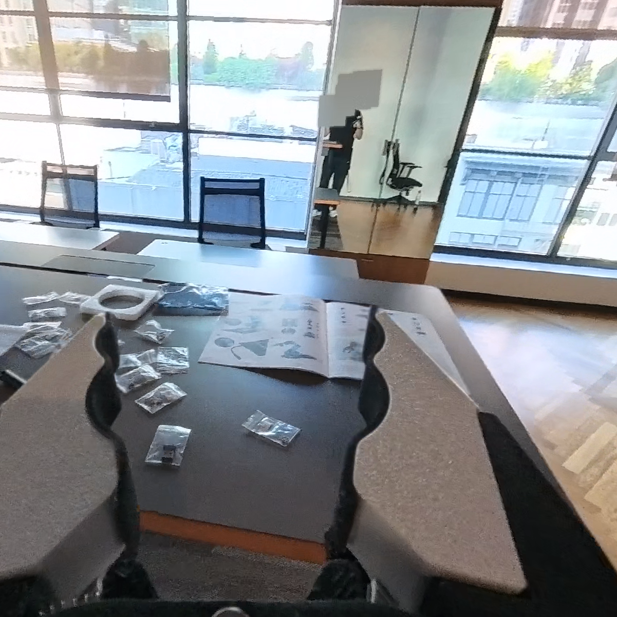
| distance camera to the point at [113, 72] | 3.55 m |
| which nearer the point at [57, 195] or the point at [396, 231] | The point at [57, 195] |
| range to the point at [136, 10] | 3.38 m |
